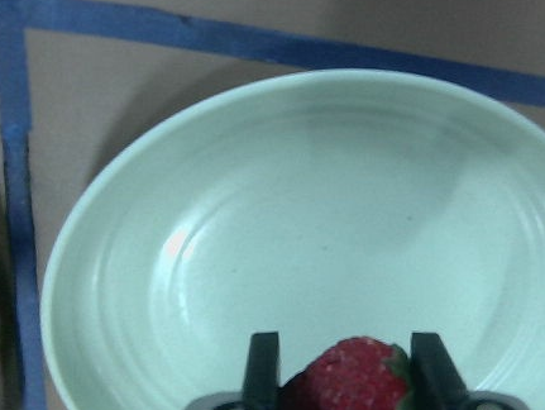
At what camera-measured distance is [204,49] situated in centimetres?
17.7

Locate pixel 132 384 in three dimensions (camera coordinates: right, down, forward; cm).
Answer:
(-5.2, 6.6, 22.0)

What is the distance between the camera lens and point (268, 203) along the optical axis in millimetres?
193

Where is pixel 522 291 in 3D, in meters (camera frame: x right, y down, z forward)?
(0.091, 0.032, 0.210)

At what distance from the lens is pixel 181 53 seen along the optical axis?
0.177 metres

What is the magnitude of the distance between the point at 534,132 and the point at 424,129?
0.031 metres

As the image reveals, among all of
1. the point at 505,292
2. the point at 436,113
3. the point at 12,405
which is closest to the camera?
the point at 436,113

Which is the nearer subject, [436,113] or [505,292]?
[436,113]

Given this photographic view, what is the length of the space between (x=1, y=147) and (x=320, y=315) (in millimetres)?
121

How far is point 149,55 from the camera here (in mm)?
178

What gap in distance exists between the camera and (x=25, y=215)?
7.98 inches

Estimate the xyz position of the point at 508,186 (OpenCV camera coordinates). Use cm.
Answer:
(7.6, -0.6, 18.6)

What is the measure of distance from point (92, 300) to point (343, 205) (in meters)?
0.088

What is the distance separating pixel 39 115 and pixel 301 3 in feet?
0.284

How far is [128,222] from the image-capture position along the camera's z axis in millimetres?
185

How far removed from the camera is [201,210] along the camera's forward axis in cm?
19.2

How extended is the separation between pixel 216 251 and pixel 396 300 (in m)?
0.069

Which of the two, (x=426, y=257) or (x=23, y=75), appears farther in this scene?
(x=426, y=257)

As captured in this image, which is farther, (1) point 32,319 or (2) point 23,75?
(1) point 32,319

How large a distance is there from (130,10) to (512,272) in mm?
153

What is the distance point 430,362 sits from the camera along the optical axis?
13.2cm

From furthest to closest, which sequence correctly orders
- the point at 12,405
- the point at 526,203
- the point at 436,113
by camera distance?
the point at 12,405, the point at 526,203, the point at 436,113

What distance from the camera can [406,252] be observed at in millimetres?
205
